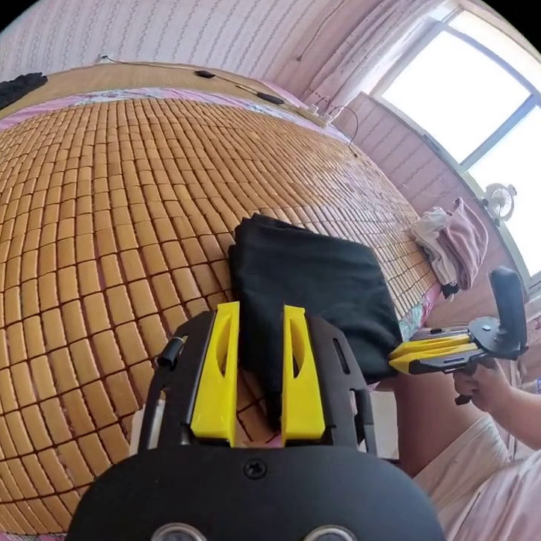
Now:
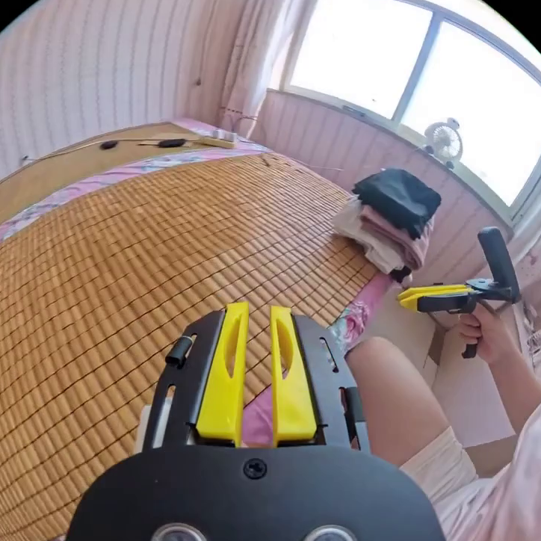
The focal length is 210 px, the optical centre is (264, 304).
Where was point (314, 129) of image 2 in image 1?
[390, 141]
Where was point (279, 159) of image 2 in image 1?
[361, 154]
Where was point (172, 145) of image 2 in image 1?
[269, 99]
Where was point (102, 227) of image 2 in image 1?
[214, 131]
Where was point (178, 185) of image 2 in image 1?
[287, 133]
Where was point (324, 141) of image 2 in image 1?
[396, 156]
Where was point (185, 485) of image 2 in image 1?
on the gripper
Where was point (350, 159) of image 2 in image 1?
[413, 181]
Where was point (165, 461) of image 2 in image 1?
on the gripper
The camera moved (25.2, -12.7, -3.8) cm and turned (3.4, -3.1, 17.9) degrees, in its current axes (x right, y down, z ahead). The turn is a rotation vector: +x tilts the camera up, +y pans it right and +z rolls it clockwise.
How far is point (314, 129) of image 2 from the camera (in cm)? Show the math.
Match in image 1: (390, 141)
Lens distortion: too large to triangulate
Estimated depth ≈ 129.2 cm
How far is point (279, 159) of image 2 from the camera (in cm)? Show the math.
Match in image 1: (361, 154)
Lens distortion: too large to triangulate
Estimated depth ≈ 104.8 cm
